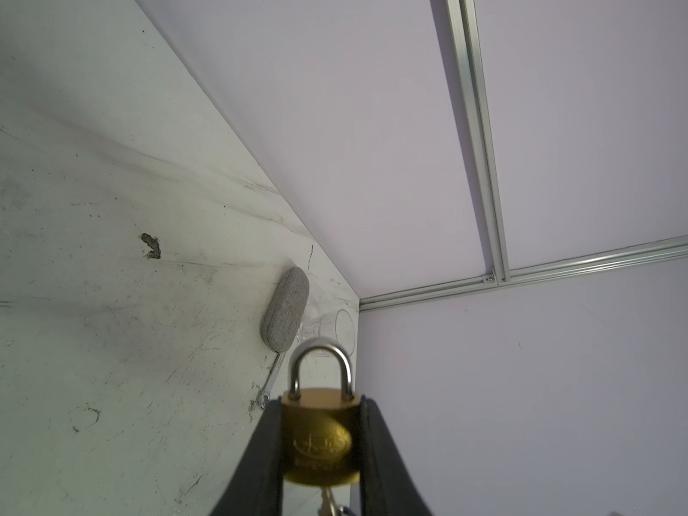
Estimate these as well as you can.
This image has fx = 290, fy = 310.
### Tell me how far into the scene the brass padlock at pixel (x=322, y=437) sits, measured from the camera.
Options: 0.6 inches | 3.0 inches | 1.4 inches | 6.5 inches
3.0 inches

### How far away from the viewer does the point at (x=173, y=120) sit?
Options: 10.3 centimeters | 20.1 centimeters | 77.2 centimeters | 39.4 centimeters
39.4 centimeters

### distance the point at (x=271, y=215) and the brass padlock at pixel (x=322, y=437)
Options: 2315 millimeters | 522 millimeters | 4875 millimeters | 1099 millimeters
522 millimeters

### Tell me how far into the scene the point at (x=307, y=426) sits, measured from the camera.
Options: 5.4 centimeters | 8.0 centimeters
8.0 centimeters

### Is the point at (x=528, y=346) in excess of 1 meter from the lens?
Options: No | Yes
No

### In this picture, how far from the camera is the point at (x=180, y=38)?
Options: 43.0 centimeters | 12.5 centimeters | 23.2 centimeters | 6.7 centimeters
43.0 centimeters

